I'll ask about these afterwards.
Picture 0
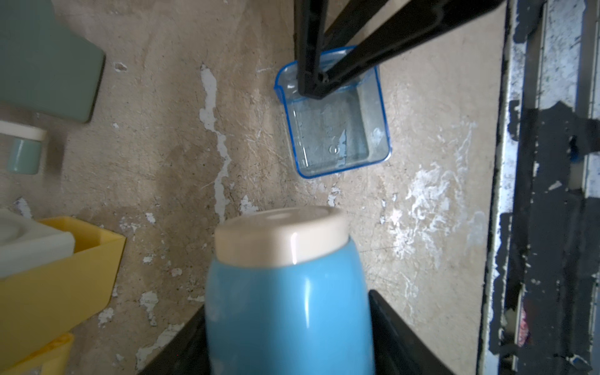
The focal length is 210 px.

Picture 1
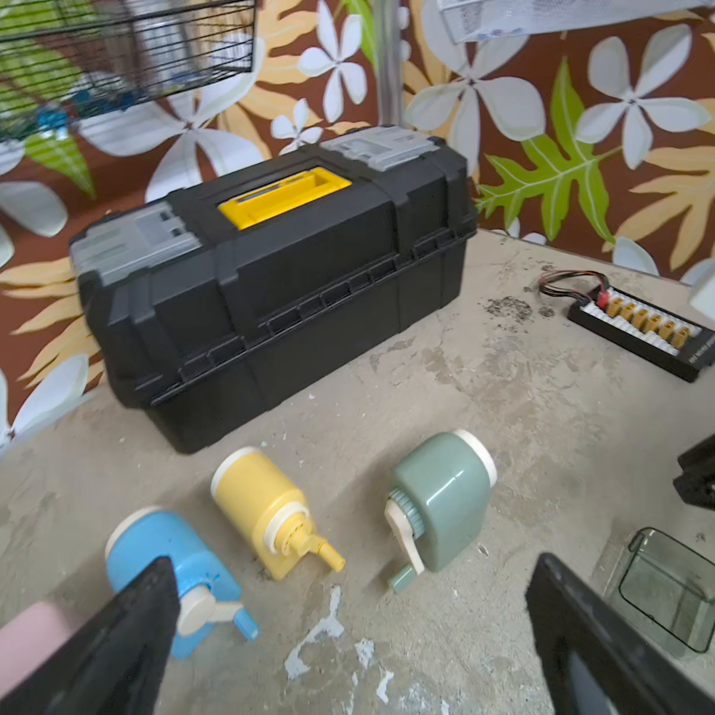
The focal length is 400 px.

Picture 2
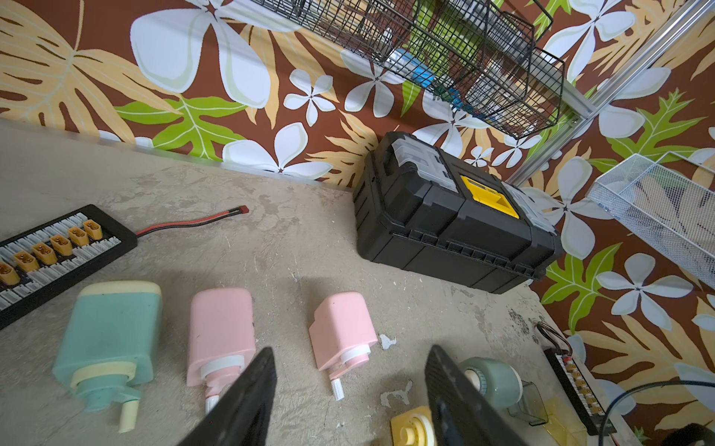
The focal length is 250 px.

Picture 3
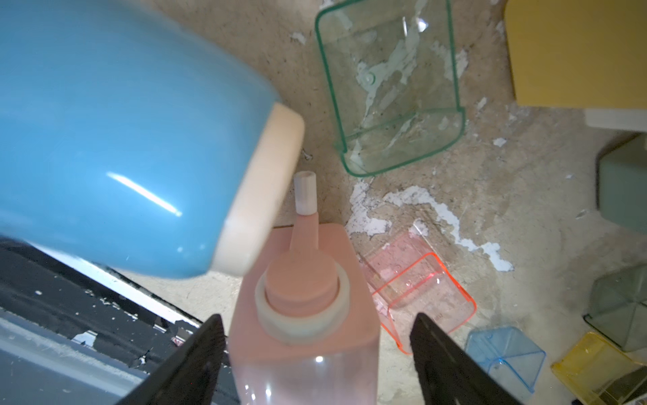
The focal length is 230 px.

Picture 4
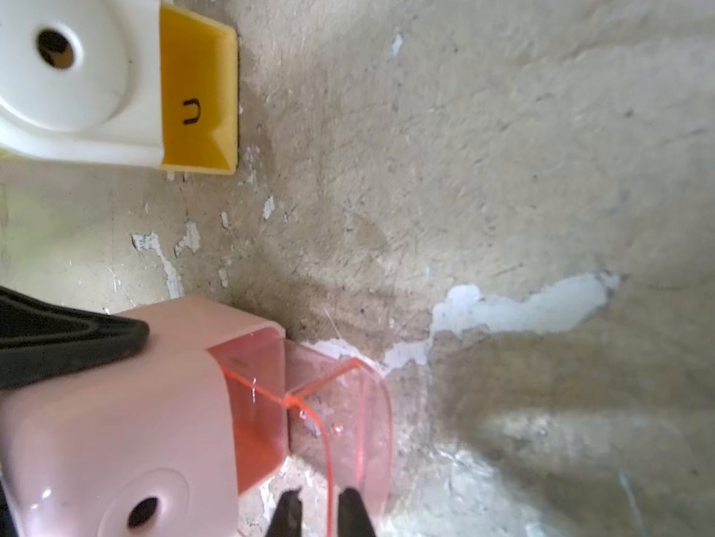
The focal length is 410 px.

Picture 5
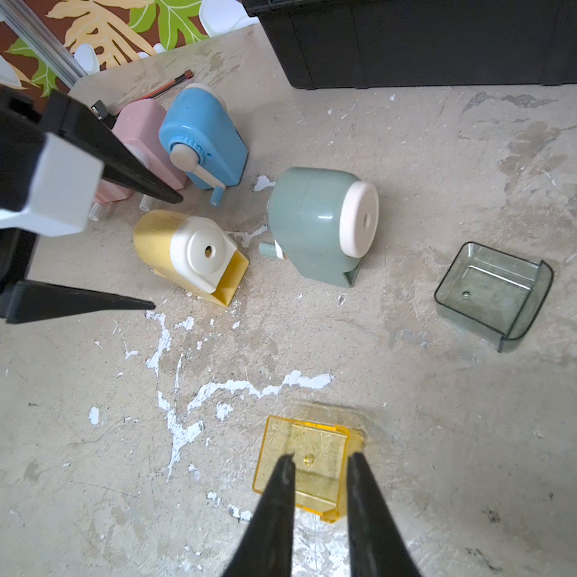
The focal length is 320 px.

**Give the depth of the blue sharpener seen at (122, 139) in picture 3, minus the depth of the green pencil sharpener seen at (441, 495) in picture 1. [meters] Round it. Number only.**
-0.23

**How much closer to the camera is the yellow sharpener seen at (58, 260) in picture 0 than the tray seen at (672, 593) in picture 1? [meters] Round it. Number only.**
0.18

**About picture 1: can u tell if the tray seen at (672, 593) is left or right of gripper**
right

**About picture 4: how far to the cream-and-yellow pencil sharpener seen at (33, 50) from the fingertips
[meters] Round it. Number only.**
0.12

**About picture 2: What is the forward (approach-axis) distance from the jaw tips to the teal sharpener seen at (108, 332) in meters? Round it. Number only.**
0.07

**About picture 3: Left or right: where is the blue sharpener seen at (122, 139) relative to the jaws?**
left

